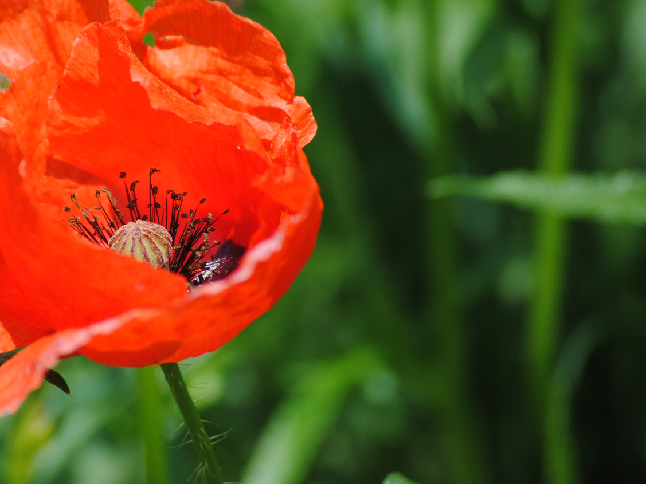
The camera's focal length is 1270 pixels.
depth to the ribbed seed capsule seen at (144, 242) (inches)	7.7
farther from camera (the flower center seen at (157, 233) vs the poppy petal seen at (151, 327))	flower center
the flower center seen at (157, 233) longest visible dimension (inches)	1.2
